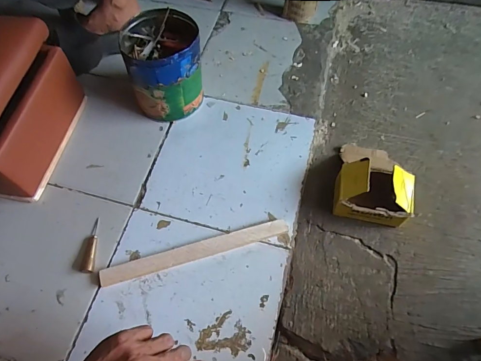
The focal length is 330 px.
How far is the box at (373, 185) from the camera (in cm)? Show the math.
Endpoints: (334, 185), (415, 185)
Physical size ≈ 14.7 cm
Size in the image = 415 - 334 = 81 px
Depth = focal length × physical size / size in the image = 330 × 14.7 / 81 = 59.9 cm
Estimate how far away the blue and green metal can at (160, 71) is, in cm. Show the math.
Endpoints: (163, 7), (162, 120)
Physical size ≈ 23.3 cm
Size in the image = √((163 - 162)² + (120 - 7)²) = 113 px
Depth = focal length × physical size / size in the image = 330 × 23.3 / 113 = 68.0 cm
